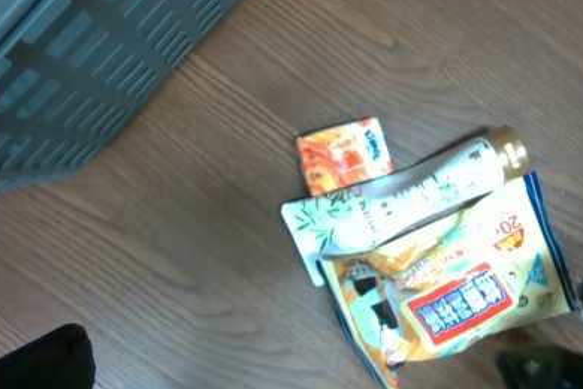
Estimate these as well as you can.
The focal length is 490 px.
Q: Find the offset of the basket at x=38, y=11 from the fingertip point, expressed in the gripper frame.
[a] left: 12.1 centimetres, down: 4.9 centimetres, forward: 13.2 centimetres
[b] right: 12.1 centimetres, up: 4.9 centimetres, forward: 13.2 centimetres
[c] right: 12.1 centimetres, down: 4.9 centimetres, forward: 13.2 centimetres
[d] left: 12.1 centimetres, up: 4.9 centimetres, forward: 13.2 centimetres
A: [d]
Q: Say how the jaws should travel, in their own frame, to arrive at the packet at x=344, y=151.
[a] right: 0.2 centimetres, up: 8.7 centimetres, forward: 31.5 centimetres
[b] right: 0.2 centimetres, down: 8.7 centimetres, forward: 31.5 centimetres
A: [b]
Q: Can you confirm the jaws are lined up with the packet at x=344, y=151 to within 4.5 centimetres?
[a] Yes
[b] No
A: [b]
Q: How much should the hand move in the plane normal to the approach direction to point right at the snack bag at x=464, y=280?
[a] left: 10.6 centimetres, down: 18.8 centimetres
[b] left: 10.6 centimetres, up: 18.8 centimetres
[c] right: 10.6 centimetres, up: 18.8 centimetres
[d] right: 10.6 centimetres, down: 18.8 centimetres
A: [d]
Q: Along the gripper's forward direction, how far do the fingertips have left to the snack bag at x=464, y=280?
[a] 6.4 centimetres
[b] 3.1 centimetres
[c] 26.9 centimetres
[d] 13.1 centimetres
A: [c]
